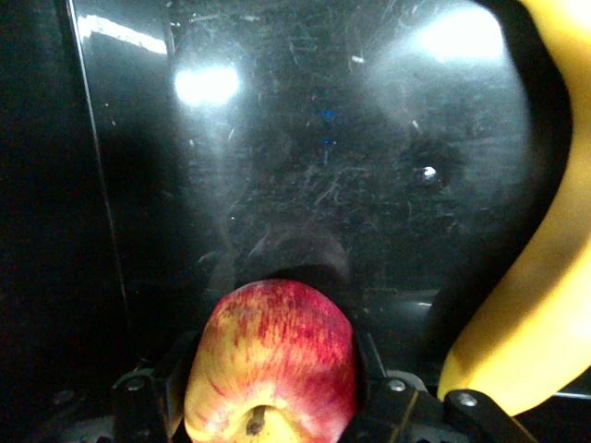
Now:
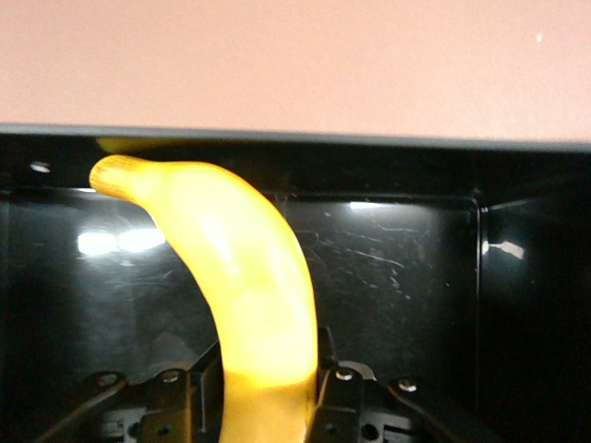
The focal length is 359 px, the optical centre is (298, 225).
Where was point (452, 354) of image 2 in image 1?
out of view
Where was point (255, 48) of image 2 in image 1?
out of view
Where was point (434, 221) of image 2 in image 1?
out of view
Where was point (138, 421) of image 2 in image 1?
on the gripper
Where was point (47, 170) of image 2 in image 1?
out of view
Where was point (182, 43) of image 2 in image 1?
out of view
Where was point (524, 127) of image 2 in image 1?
out of view
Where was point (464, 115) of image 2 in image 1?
out of view
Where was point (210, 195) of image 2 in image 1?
out of view
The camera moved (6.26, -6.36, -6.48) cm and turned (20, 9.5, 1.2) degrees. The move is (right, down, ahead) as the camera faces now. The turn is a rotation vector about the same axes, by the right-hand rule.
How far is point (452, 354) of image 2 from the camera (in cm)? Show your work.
In image 1: out of view, so can't triangulate
Depth ≈ 22.6 cm
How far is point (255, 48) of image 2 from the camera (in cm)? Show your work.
In image 1: out of view, so can't triangulate
Depth ≈ 22.6 cm
